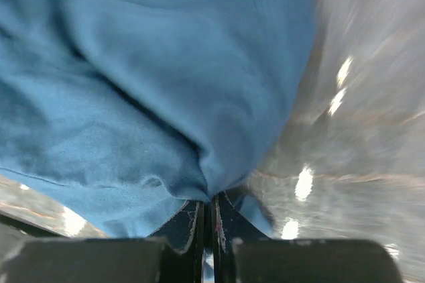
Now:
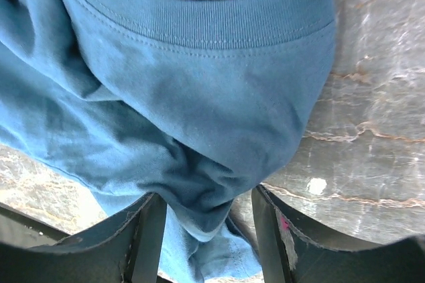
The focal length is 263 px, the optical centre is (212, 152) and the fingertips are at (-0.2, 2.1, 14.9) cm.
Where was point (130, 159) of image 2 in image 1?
[110, 143]
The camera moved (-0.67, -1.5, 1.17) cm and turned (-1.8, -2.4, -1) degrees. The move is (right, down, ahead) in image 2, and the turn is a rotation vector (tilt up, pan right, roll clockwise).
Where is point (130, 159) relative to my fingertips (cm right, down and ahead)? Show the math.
In image 1: (110, 143)
Lens distortion: small
Without the rotation = (110, 143) rotated by (1.8, 2.4, 1) degrees = (123, 133)
Disparity in y = 133 - 159 = -26 px
Pixels from centre = 133 - 152 = -19 px
Depth = (focal length * move down - pixels from centre * move ahead) / disparity = (263 * (-1.5) - (-19) * 1.17) / (-26) = (-394.5 - (-22.23)) / (-26) = -372.27 / (-26) = 14.3 cm
Right of the camera = (x - centre x) * depth / focal length = (130 - 212) * 14.3 / 263 = -4.5 cm
Down from the camera = (y - centre y) * depth / focal length = (159 - 152) * 14.3 / 263 = 0.4 cm
Offset = (right, down, depth) - fingertips = (-4.5, 0.4, 14.3) - (-0.2, 2.1, 14.9) = (-4.3, -1.7, -0.6) cm
Between the fingers? maybe
